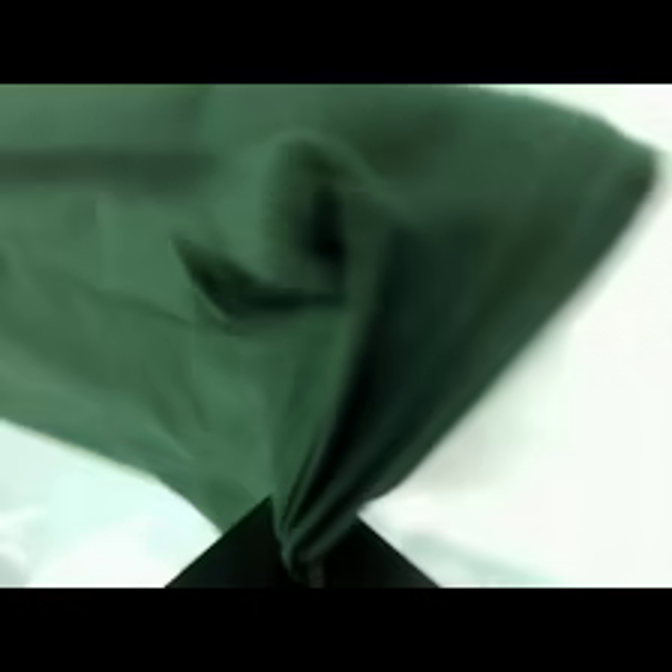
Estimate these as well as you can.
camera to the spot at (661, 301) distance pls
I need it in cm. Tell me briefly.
17.1 cm from the camera.
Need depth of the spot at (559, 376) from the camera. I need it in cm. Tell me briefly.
I'd say 19.0 cm.
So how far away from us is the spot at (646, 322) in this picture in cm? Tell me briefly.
Maybe 17.6 cm.
